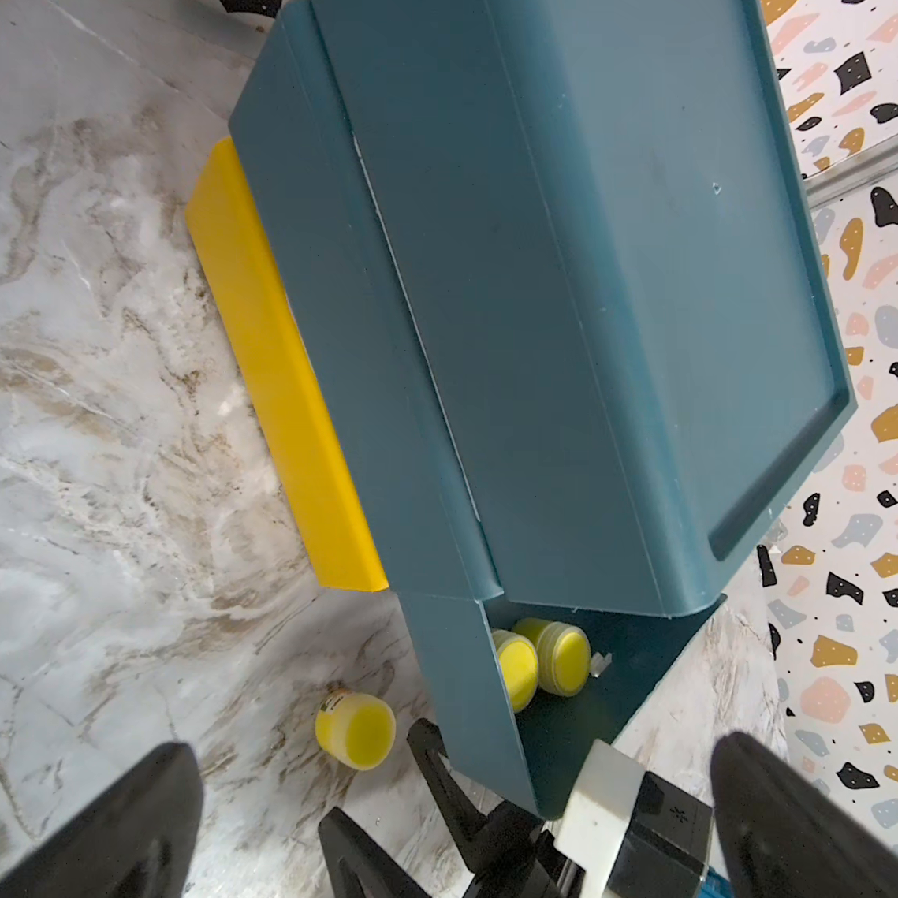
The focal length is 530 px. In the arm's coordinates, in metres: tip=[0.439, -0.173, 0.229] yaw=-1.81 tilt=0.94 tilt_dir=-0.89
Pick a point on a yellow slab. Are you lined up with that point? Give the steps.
Yellow slab: at (229, 235)
Going straight down, the gripper lands at: (173, 659)
Offset right in the picture ≈ -0.013 m (measured in the arm's xy plane; from this camera angle, the point appears right of the landing spot)
Offset up in the picture ≈ 0.173 m
Picture right, in the arm's axes = (cos(yaw), sin(yaw)) = (cos(-1.81), sin(-1.81)) = (-0.237, -0.972)
Picture up, in the arm's axes = (-sin(yaw), cos(yaw)) = (0.972, -0.237)
Move = offset right * picture right + offset up * picture up = -0.013 * (-0.237, -0.972) + 0.173 * (0.972, -0.237) = (0.171, -0.028) m
New position = tip + move = (0.439, -0.173) + (0.171, -0.028) = (0.610, -0.201) m
Distance to move = sqrt(0.171^2 + (-0.028)^2) = 0.173 m
Lined up (within 0.02 m)? 0.173 >= 0.02, so no
